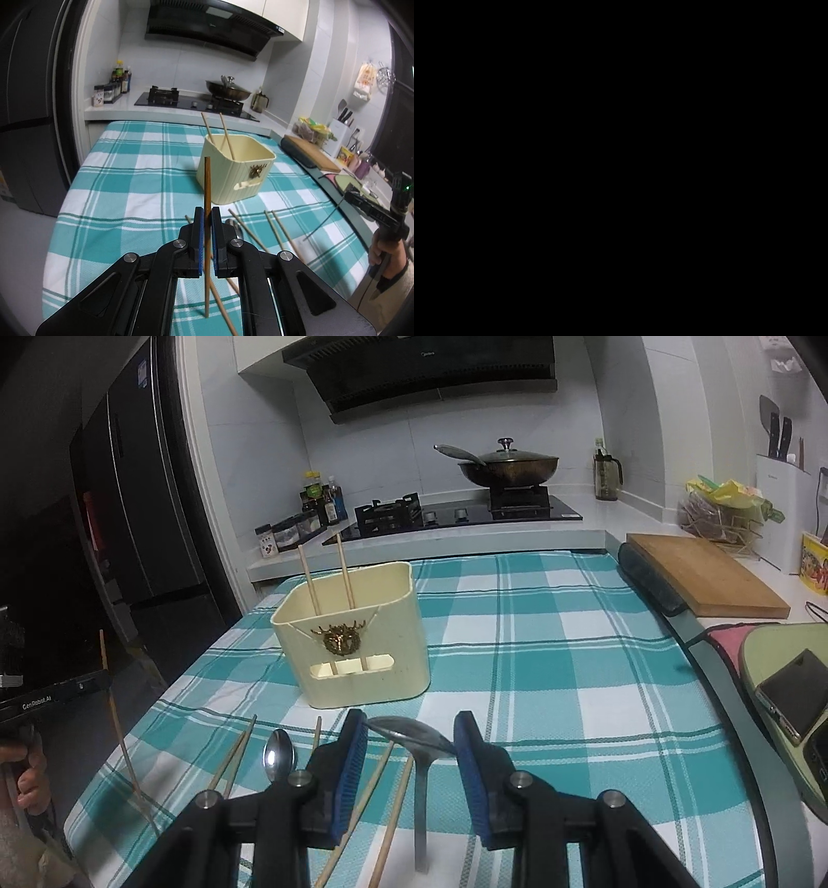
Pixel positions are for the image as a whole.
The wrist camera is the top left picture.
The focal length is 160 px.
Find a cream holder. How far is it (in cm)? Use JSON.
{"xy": [232, 178], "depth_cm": 32.8}
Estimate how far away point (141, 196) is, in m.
0.338
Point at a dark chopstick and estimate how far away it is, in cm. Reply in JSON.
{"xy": [207, 186], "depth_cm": 13.9}
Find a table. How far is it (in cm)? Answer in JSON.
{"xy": [124, 180], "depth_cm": 36.0}
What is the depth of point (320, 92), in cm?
85.4
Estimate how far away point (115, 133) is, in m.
0.547
